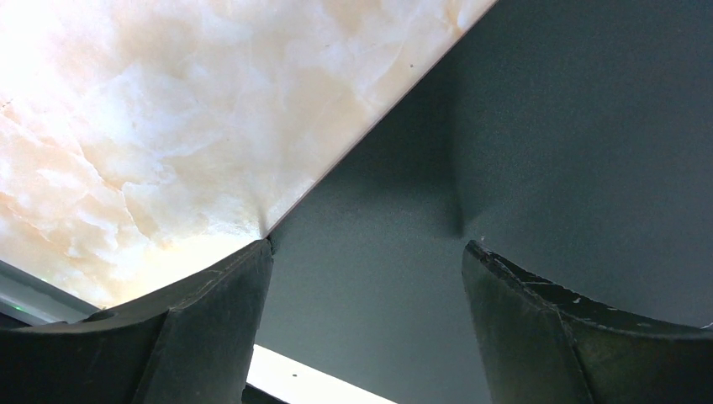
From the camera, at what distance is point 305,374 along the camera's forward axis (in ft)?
0.689

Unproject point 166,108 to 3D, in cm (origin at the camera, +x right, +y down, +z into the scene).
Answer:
(-6.3, -3.0, 11.6)

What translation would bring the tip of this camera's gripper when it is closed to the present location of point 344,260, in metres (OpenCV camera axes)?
(-0.008, 0.007, 0.012)

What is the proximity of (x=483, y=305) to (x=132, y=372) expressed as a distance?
9.8cm

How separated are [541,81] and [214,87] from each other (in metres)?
0.106

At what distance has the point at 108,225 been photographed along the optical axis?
141 millimetres

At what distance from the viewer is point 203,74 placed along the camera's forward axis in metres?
0.111

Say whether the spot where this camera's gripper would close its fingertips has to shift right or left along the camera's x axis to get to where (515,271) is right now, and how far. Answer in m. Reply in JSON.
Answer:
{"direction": "right", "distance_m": 0.045}

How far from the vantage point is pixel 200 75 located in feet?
0.363

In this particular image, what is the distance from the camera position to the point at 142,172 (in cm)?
12.9

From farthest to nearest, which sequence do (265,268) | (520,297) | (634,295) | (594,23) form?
(634,295), (265,268), (594,23), (520,297)

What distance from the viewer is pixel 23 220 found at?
136mm

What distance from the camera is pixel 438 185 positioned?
14.2 cm

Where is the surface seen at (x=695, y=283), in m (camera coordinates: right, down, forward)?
(0.175, 0.042, 0.188)

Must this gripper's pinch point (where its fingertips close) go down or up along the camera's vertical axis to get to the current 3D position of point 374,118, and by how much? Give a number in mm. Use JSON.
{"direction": "up", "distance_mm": 48}

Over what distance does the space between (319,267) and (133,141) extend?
3.40 inches

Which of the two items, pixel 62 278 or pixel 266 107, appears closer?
pixel 266 107

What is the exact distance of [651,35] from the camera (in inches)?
4.52

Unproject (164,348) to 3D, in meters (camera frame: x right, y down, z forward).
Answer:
(-0.040, 0.030, 0.073)

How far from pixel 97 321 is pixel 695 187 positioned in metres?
0.210

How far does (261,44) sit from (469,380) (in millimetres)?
222

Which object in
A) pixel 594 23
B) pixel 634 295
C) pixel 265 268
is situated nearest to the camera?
pixel 594 23

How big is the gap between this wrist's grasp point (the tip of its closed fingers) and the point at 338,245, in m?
0.012

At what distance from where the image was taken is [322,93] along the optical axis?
0.386ft

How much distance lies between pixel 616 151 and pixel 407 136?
0.083m

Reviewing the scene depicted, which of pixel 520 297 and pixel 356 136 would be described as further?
pixel 356 136

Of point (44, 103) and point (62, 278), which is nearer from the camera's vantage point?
point (44, 103)
